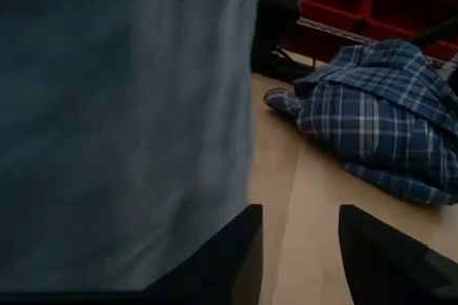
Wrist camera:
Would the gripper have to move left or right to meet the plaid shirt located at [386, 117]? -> I'd say right.
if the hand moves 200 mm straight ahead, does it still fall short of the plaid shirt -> Yes
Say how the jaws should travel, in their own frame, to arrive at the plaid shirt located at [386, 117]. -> Shift 137 mm to the right, 41 mm down and 341 mm forward.
